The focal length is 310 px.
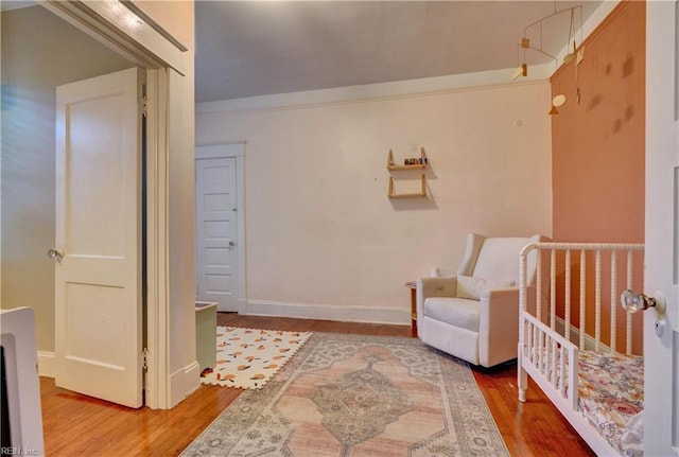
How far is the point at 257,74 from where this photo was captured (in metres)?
3.17

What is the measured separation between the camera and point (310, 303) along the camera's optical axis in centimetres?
357

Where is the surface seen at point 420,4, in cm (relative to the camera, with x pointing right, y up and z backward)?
(57, 158, -216)

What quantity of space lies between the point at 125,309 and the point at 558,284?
3.42 meters

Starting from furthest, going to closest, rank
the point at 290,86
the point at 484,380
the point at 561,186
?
the point at 290,86
the point at 561,186
the point at 484,380

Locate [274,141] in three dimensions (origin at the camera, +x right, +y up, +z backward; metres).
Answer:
(-0.78, 1.04, -3.66)

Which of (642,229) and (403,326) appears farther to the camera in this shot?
(403,326)

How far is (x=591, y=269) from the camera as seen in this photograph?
243 centimetres

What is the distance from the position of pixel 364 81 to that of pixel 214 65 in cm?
151

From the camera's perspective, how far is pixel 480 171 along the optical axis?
124 inches

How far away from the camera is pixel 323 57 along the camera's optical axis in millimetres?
2844

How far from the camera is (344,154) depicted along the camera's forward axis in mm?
3473

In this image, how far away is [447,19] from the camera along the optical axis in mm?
2311

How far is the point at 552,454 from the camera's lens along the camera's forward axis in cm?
136

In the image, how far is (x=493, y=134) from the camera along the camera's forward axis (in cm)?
312

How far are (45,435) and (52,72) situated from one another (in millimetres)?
2186

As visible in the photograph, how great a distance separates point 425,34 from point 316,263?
2.46 meters

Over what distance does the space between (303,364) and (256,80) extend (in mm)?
2861

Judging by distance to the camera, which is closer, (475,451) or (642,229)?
(475,451)

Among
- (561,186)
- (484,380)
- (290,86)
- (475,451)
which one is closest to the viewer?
(475,451)

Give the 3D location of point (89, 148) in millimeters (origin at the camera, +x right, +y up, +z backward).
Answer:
(-1491, 475, -1828)

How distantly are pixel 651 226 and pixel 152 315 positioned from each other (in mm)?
2126
